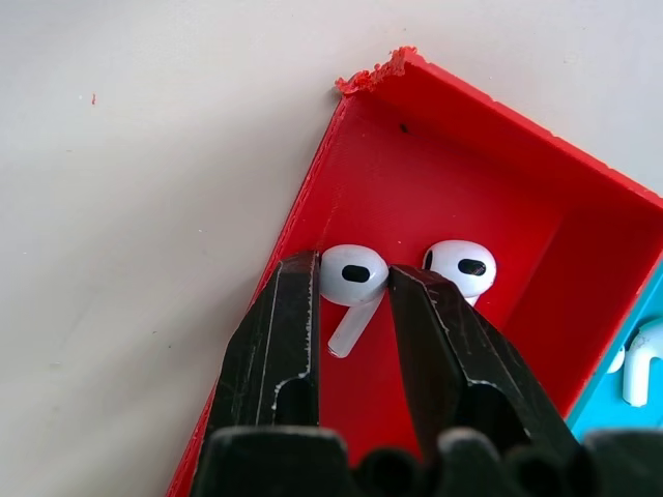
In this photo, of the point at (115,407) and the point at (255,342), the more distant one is the point at (115,407).
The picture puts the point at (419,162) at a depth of 106 mm.
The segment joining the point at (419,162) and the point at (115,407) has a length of 100 mm.
